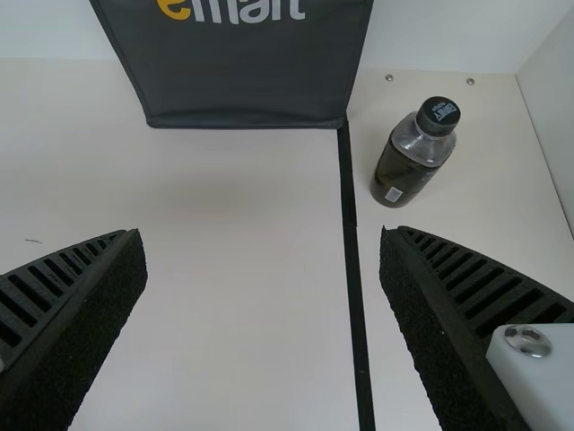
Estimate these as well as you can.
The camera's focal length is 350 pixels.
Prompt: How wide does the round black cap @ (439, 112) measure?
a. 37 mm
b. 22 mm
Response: a

